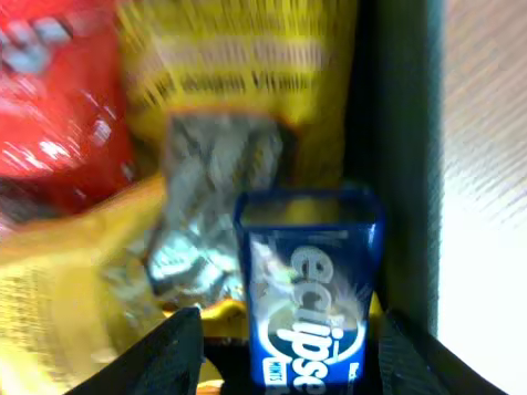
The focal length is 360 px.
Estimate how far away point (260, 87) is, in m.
0.105
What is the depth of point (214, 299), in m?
0.134
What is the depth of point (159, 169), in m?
0.127
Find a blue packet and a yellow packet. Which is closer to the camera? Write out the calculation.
Blue packet: pixel (309, 231), depth: about 8.3 cm
Yellow packet: pixel (237, 65), depth: about 10.3 cm
Depths: 8.3 < 10.3
Closer: blue packet
